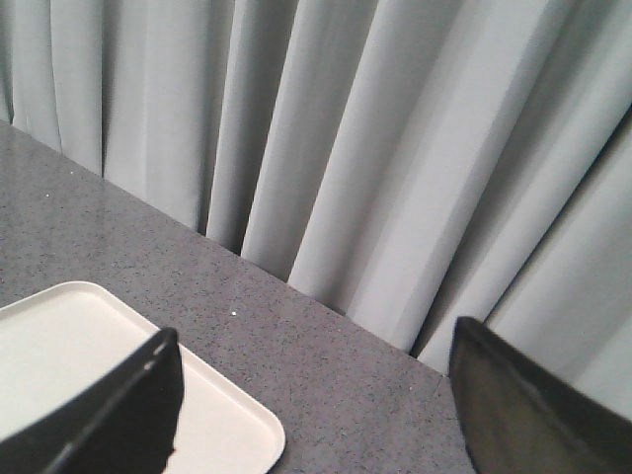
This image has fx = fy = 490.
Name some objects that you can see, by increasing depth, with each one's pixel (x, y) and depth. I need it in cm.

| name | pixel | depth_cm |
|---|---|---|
| white tray | [55, 342] | 48.1 |
| gray curtain | [408, 168] | 56.6 |

